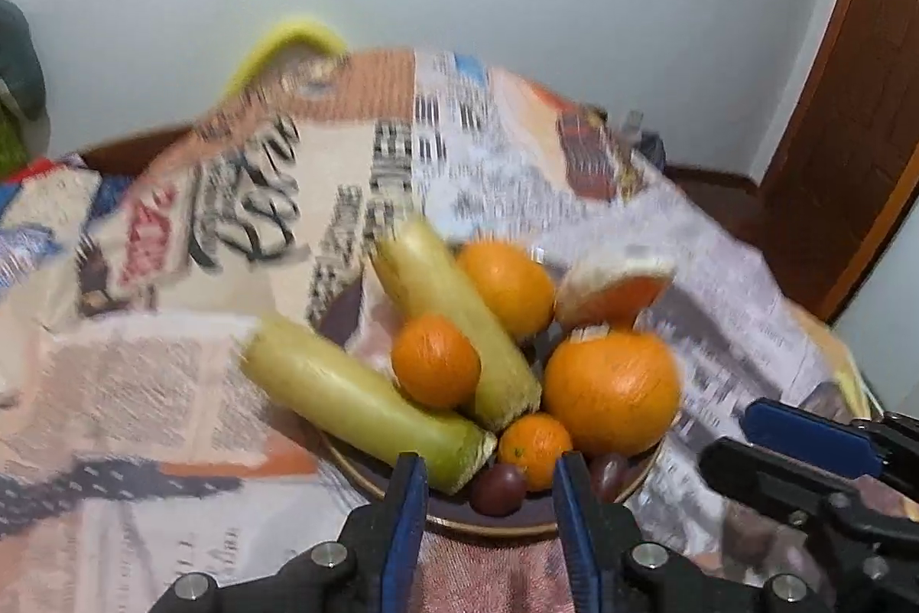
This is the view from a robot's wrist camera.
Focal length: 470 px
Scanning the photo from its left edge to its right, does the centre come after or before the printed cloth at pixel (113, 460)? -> After.
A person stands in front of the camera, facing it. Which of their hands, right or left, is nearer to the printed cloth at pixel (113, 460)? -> Right.
